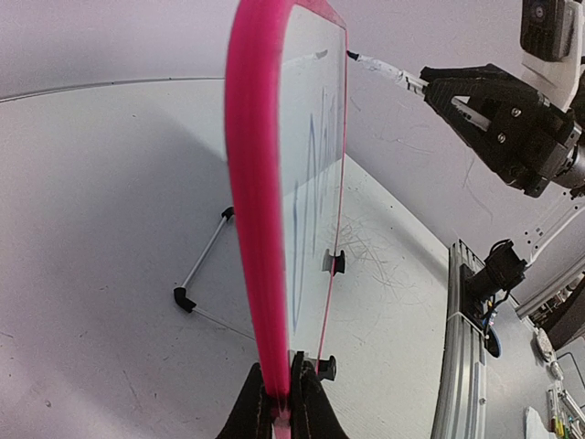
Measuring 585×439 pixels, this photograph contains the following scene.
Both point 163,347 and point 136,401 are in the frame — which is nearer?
point 136,401

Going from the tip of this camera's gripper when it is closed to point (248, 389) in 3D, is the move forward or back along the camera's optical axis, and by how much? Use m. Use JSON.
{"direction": "back", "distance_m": 0.019}

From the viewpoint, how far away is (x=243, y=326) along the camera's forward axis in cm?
28.6

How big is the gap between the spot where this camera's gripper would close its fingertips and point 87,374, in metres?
0.183

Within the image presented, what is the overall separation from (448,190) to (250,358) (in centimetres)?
65.5

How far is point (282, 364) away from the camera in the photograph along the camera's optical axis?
6.5 cm

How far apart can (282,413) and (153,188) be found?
326mm

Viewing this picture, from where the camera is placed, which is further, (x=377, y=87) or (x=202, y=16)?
(x=377, y=87)

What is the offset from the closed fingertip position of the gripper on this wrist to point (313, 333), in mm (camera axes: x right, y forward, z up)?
(31, 226, -77)

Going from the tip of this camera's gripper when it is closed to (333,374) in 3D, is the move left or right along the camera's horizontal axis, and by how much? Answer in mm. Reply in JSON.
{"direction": "right", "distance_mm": 47}

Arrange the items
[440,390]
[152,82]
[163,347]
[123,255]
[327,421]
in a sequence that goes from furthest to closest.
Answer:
[152,82] > [440,390] > [123,255] > [163,347] > [327,421]

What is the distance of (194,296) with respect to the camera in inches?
11.10

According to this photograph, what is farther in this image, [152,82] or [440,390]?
[152,82]

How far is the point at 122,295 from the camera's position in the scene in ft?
0.789

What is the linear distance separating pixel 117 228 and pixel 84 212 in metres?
0.040

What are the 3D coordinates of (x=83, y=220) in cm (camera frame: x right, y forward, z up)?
(-19.9, 26.5, -0.7)

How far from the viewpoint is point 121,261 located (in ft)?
0.860

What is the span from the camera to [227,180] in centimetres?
43.4

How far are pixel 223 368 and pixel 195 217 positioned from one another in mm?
177

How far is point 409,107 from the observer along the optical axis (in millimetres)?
690

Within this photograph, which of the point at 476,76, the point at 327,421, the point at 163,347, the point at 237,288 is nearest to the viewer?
the point at 327,421

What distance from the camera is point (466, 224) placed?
712mm

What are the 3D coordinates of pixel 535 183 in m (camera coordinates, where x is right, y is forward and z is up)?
(0.171, 0.164, 0.021)

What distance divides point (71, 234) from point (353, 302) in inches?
13.45

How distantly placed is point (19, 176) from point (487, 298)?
80.8 cm

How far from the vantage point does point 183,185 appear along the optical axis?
0.380 meters

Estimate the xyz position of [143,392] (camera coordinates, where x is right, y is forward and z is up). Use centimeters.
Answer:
(-10.7, 19.4, -13.6)
